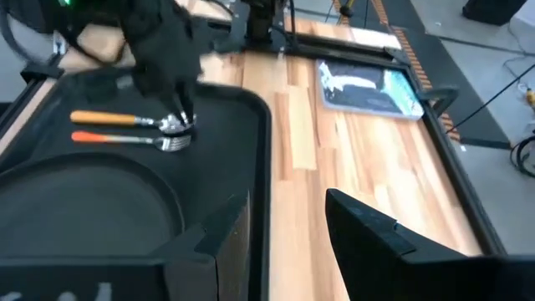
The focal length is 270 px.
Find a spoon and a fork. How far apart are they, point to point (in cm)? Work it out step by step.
Spoon: at (109, 119), depth ≈ 42.4 cm
Fork: at (117, 137), depth ≈ 41.3 cm
Gap across the image ≈ 3.5 cm
Depth gap = 42.4 - 41.3 = 1.1 cm
Straight-line distance = sqrt(gap across the image^2 + depth gap^2) = sqrt(3.5^2 + 1.1^2) = 3.7 cm
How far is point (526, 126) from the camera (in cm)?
200.4
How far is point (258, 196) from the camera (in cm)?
39.4
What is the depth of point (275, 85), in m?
0.549
